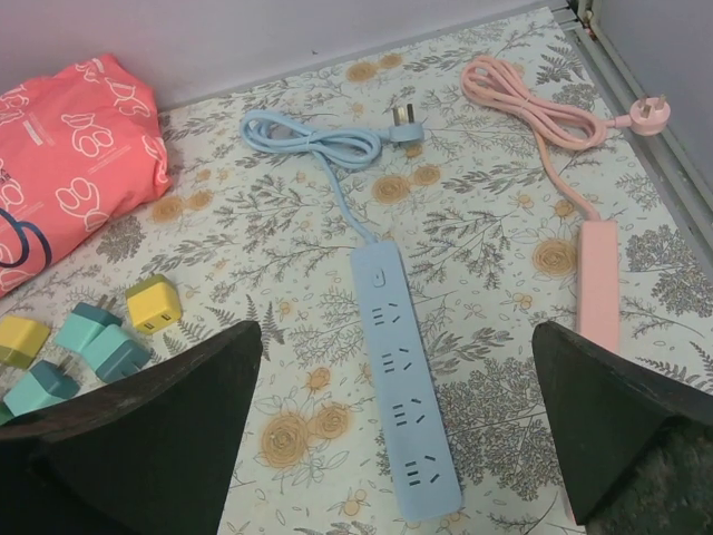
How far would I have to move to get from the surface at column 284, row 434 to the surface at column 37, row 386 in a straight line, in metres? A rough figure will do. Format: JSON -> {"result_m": 0.24}
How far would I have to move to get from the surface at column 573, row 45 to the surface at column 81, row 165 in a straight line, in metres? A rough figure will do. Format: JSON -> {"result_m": 0.58}
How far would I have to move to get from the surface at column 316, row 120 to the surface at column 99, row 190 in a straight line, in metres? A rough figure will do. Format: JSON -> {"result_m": 0.25}
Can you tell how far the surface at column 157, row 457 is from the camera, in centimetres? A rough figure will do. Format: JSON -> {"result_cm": 9}
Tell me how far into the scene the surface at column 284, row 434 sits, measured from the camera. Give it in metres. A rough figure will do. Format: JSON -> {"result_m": 0.40}
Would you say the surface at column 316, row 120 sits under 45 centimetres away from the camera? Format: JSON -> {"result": false}
